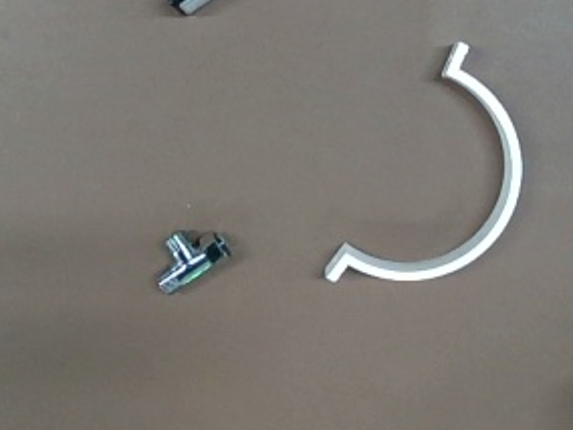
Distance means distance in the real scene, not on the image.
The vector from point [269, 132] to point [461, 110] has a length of 14.1 centimetres.
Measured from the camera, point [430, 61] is 57.0 centimetres away.
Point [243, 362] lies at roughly 60.9 centimetres from the camera.
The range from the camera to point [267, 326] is 60.4 centimetres.
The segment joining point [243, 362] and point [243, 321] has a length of 3.2 centimetres.
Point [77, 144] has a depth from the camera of 58.7 centimetres.
